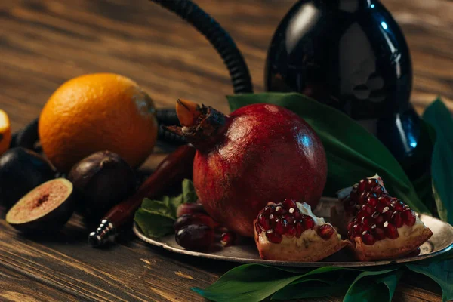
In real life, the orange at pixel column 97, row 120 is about 8.8 cm long.
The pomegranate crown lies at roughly 64.9 cm from the camera.
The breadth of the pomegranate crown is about 3.3 cm.
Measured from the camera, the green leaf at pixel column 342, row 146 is 71.9 cm away.
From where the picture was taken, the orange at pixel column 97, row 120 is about 75.2 cm away.
